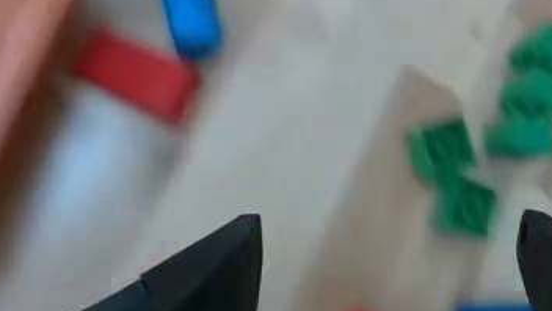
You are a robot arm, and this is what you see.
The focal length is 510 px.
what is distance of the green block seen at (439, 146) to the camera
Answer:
That's 29cm.
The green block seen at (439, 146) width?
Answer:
Maybe 4cm.
